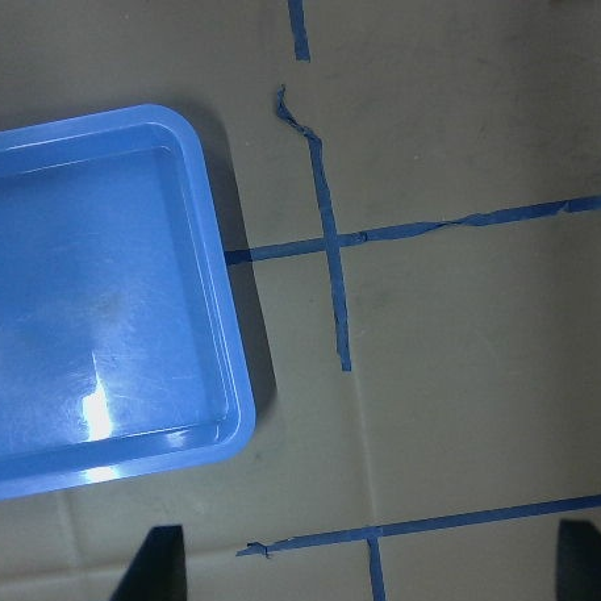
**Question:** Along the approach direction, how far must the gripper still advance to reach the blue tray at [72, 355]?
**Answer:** about 32.0 centimeters

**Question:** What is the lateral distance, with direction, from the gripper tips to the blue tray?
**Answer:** 20.9 centimeters to the left

